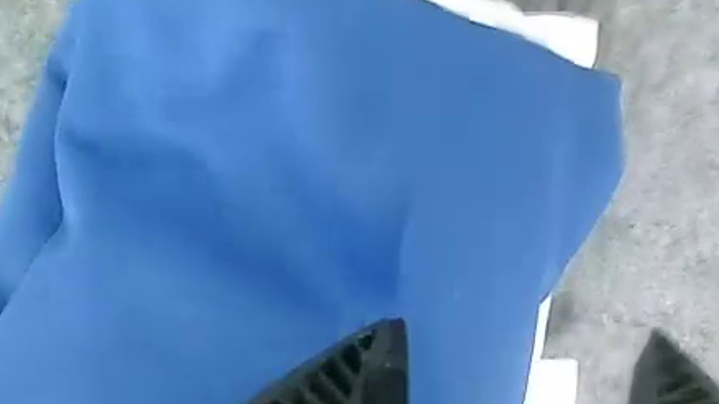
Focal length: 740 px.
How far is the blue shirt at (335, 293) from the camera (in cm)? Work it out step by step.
True span ≈ 14.9 cm
Edges: (6, 188), (529, 355)
Span in pixels = sqrt((529 - 6)^2 + (355 - 188)^2) = 549 px
Distance = focal length * true span / span in pixels = 740 * 14.9 / 549 = 20.1 cm
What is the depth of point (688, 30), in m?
0.224
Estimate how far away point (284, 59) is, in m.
0.196
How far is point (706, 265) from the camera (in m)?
0.233
